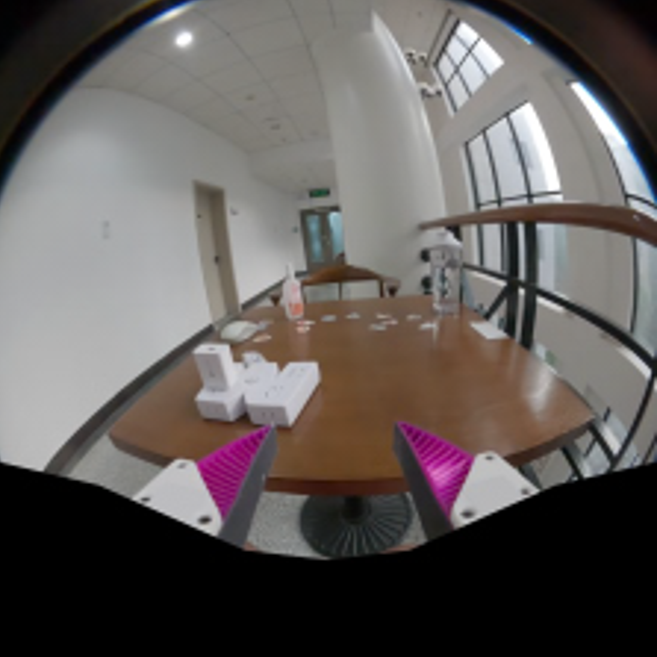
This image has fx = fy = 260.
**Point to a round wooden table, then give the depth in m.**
(x=381, y=396), 0.314 m

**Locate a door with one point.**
(x=216, y=248)

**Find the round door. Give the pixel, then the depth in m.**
Not in the image.

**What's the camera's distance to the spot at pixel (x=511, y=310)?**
0.603 m.

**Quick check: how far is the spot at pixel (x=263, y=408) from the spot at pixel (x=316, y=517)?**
0.738 m.

